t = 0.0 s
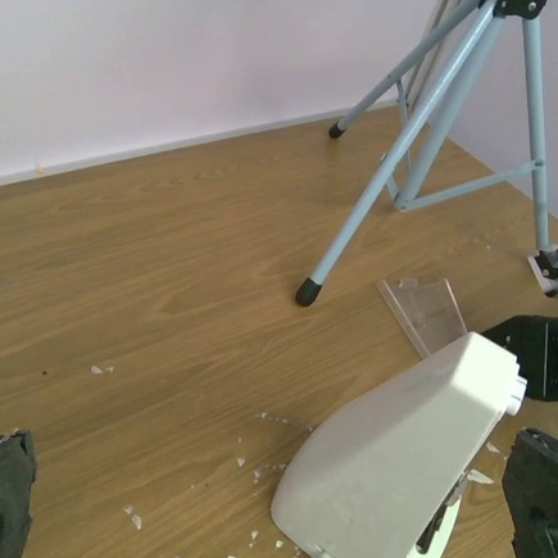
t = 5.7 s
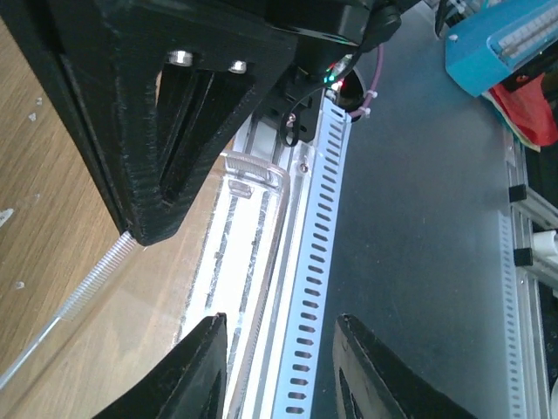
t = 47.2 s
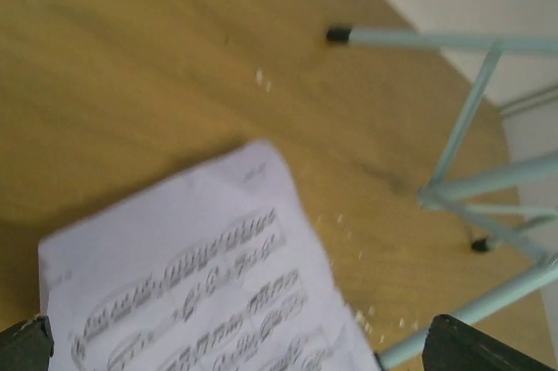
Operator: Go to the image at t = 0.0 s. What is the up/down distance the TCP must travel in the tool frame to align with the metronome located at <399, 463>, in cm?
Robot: 12.1 cm down
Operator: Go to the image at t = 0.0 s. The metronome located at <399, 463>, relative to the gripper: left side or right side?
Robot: right
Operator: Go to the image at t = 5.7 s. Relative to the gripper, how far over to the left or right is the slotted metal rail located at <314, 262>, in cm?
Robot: 3.4 cm to the right
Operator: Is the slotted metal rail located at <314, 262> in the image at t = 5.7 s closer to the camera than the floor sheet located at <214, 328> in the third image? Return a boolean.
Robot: false
